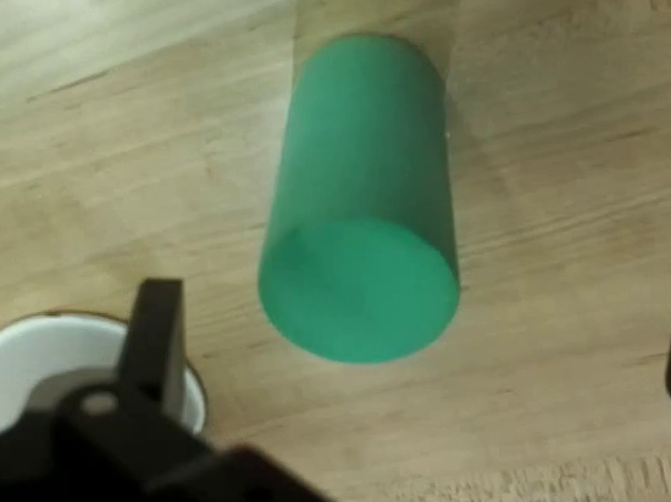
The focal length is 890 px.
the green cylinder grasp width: 1.3 inches
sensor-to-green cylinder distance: 6.3 inches
